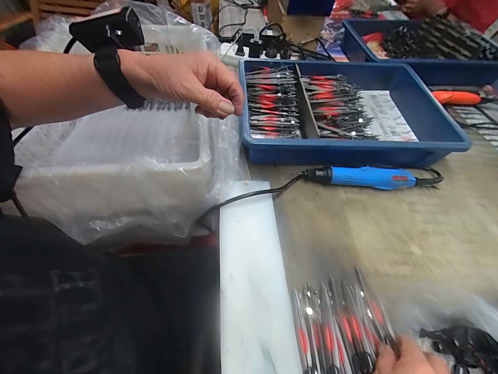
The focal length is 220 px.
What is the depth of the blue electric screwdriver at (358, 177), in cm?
41.3
